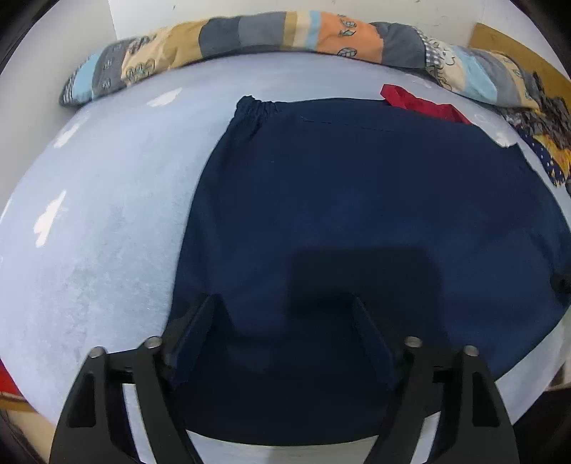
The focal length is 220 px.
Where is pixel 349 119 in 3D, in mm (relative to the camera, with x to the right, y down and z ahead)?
(67, -124, 196)

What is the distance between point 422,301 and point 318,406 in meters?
0.08

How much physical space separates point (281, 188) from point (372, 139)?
0.355 ft

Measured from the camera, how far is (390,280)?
11.7 cm

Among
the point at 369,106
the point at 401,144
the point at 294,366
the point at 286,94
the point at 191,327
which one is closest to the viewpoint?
the point at 191,327

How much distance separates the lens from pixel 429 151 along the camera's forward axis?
0.568 ft

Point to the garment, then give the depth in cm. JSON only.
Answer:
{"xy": [357, 213], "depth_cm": 13.7}

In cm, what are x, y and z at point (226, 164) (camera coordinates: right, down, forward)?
(-4.4, -5.6, 15.4)

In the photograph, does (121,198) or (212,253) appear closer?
(212,253)

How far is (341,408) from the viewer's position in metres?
0.09

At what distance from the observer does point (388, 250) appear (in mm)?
126

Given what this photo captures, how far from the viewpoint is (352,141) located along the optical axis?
0.17m

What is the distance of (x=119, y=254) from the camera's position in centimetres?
14.5

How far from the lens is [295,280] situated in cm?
11.8

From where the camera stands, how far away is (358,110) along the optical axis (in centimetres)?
20.7

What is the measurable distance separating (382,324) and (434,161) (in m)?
0.17

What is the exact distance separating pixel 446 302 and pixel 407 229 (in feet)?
0.18

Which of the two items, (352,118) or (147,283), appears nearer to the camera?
(147,283)

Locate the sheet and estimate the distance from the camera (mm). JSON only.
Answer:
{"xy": [106, 213], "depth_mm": 168}
